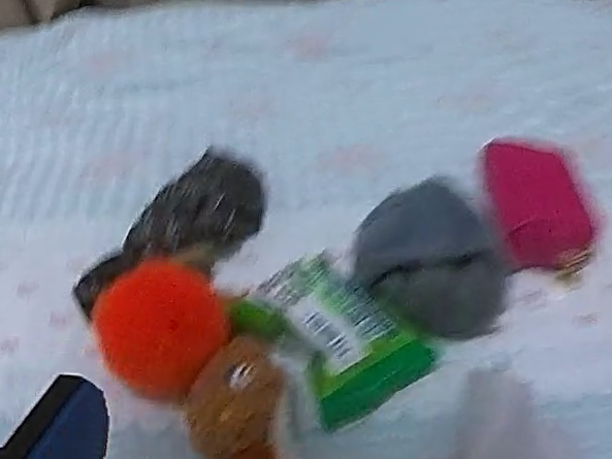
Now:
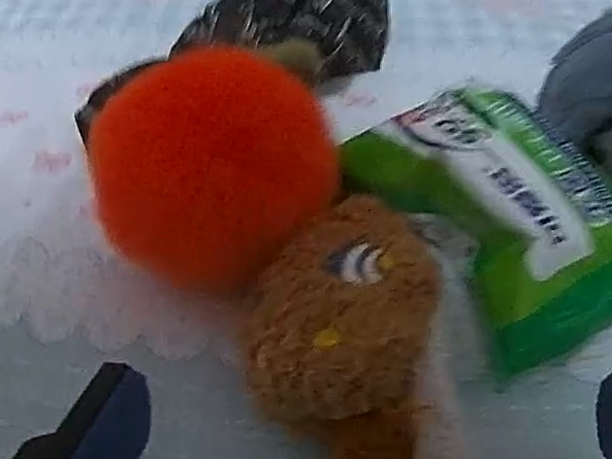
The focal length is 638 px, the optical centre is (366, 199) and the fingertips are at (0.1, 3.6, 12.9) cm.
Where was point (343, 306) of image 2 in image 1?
[231, 398]
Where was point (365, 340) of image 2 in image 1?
[242, 414]
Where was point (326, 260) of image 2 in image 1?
[224, 375]
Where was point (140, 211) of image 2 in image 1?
[127, 360]
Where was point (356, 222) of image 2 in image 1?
[238, 352]
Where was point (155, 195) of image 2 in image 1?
[134, 351]
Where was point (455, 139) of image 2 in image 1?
[288, 300]
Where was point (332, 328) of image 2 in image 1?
[227, 409]
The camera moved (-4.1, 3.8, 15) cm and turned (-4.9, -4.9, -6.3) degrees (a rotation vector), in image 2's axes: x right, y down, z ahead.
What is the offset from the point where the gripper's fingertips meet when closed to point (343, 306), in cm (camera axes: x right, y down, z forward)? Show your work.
Match in image 1: (231, 398)
Lens distortion: too large to triangulate
Depth by eye ≈ 14.1 cm
Right of the camera = (x − centre x) × depth ÷ focal length = (343 − 366) × 14.1 ÷ 638 = -0.5 cm
Down from the camera = (y − centre y) × depth ÷ focal length = (306 − 199) × 14.1 ÷ 638 = 2.4 cm
From the fingertips = (right, down, depth) − fingertips = (-0.5, 2.4, 14.1) − (0.1, 3.6, 12.9) = (-0.6, -1.2, 1.2) cm
Between the fingers? maybe
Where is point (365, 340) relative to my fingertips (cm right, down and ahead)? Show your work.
Match in image 1: (242, 414)
Lens distortion: too large to triangulate
Depth by eye ≈ 13.6 cm
Right of the camera = (x − centre x) × depth ÷ focal length = (365 − 366) × 13.6 ÷ 638 = 0.0 cm
Down from the camera = (y − centre y) × depth ÷ focal length = (340 − 199) × 13.6 ÷ 638 = 3.0 cm
From the fingertips = (right, down, depth) − fingertips = (0.0, 3.0, 13.6) − (0.1, 3.6, 12.9) = (-0.1, -0.6, 0.7) cm
Between the fingers? maybe
